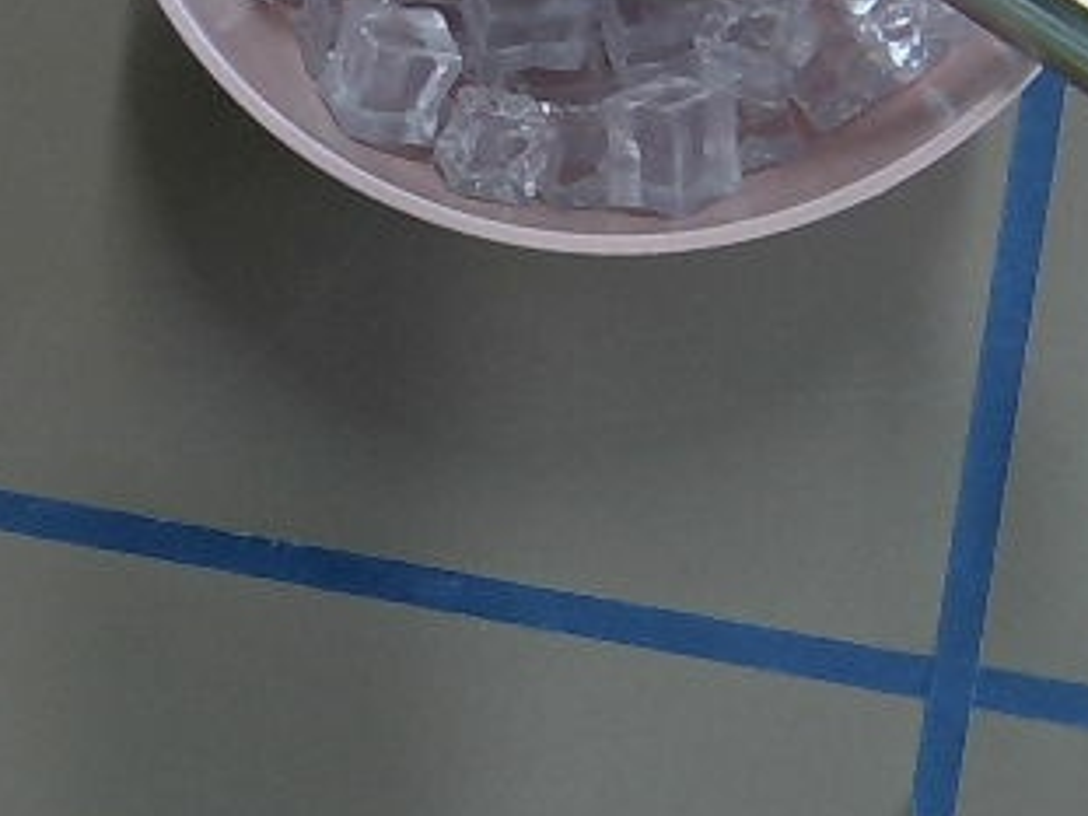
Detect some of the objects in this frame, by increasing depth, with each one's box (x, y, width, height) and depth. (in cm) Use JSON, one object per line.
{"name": "clear ice cube", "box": [791, 28, 108, 105], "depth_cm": 33.3}
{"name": "clear ice cube", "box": [602, 74, 140, 143], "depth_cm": 33.5}
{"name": "clear ice cube", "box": [738, 102, 70, 73], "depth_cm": 33.6}
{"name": "clear ice cube", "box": [539, 102, 98, 108], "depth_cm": 34.0}
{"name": "clear ice cube", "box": [434, 84, 126, 119], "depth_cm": 34.3}
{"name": "clear ice cube", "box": [318, 4, 144, 143], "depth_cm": 34.6}

